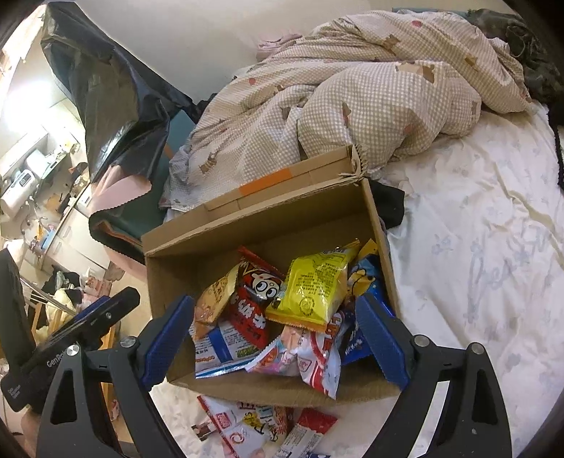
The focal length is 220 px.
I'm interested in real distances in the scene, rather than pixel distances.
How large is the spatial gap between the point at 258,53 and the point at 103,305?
1503 mm

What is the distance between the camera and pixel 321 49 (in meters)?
0.417

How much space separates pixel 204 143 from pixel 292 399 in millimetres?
674

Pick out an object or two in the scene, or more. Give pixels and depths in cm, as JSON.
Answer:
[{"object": "yellow bag", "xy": [316, 284], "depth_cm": 18.9}, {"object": "red bag", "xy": [251, 302], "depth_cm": 22.6}, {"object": "open cardboard box", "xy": [165, 281], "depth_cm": 27.6}]

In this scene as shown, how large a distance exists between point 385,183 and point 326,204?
186 mm

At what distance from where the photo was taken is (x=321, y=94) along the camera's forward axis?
0.354 metres

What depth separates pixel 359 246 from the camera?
22.3 centimetres

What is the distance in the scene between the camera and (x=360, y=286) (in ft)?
0.624

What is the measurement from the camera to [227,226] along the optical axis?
0.711ft

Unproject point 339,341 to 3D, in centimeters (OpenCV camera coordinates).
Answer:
(5.6, 10.7, 18.7)

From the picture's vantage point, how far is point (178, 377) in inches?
9.01

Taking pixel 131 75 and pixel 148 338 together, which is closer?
pixel 148 338

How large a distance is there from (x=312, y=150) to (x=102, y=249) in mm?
2748

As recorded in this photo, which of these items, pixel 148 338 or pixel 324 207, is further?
pixel 324 207

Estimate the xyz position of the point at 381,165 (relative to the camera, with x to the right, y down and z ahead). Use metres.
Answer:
(0.169, -0.109, 0.341)

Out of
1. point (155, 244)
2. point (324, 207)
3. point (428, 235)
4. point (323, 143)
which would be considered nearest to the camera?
point (324, 207)

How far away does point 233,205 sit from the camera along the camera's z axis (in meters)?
0.401

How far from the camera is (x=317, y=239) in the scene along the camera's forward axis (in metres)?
0.275
